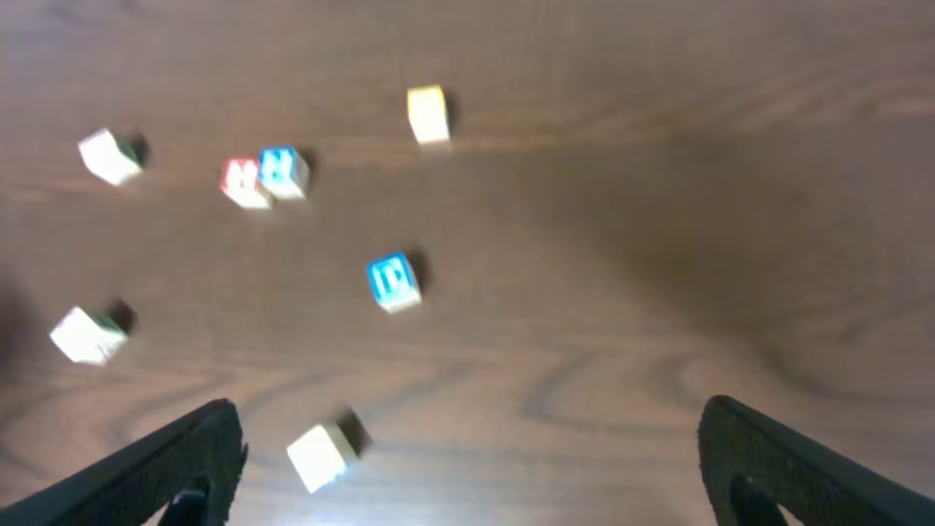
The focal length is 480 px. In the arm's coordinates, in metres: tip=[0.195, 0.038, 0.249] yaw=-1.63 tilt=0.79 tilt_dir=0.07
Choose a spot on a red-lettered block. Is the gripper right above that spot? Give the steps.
Red-lettered block: pixel (241, 187)
Where the gripper would land: (511, 434)
Gap right in the picture ≈ -0.219 m
Gap up in the picture ≈ 0.192 m
Picture right, in the arm's axes = (cos(yaw), sin(yaw)) = (cos(-1.63), sin(-1.63)) = (-0.059, -0.998)
Picture up, in the arm's axes = (-sin(yaw), cos(yaw)) = (0.998, -0.059)
Move = gap right · picture right + gap up · picture up = -0.219 · (-0.059, -0.998) + 0.192 · (0.998, -0.059) = (0.205, 0.207) m
Goal = tip + move = (0.195, 0.038) + (0.205, 0.207) = (0.400, 0.245) m
Length of the move = √(0.205² + 0.207²) = 0.291 m
Lined up (within 0.02 m)? 0.291 ≥ 0.02, so no
